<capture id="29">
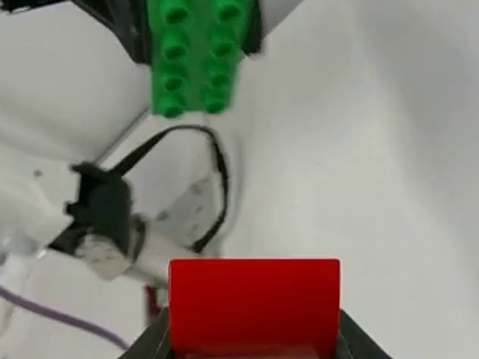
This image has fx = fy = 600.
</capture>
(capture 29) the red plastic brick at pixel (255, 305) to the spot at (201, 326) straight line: 1.0 centimeters.
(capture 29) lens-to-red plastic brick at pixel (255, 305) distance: 10.4 centimeters.
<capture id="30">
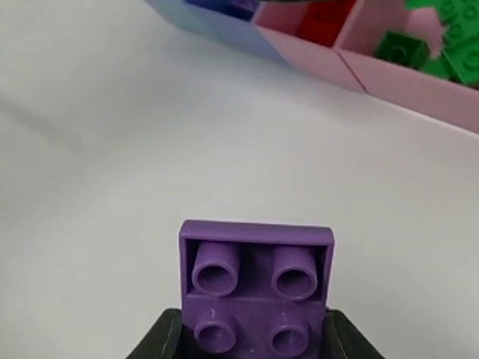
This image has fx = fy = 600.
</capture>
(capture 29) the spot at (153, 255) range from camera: 59.7 centimeters.
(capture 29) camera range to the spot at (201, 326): 10.3 centimeters.
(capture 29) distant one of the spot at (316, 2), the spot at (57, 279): The spot at (57, 279).
